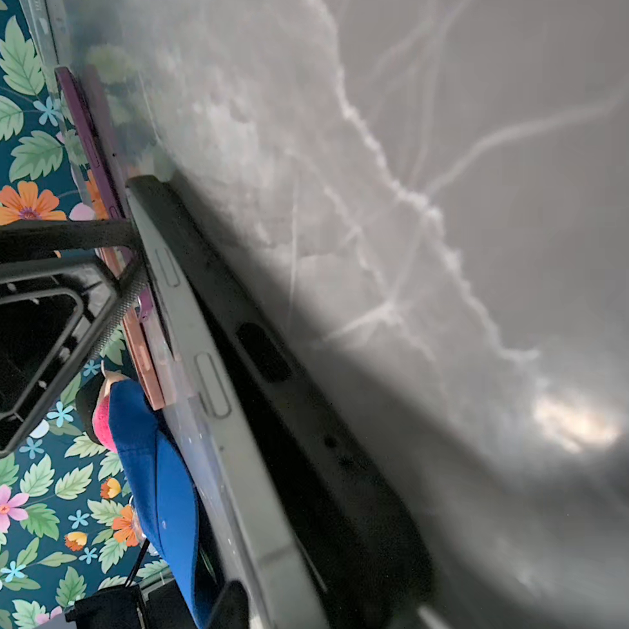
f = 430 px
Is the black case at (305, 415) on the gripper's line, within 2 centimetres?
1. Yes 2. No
2
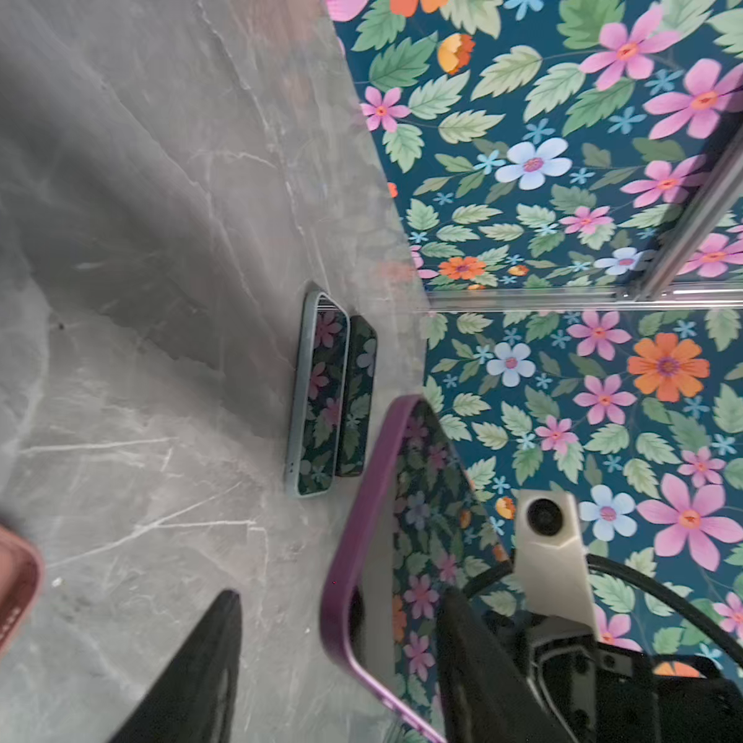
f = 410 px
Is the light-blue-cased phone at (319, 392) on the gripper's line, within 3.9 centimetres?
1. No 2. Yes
1
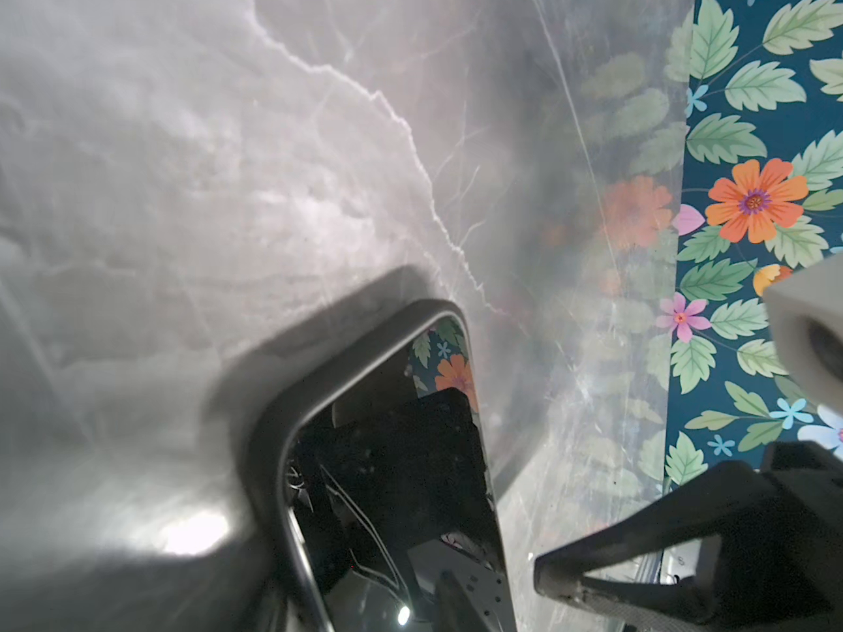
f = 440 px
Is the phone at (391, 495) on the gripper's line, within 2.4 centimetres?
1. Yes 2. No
1
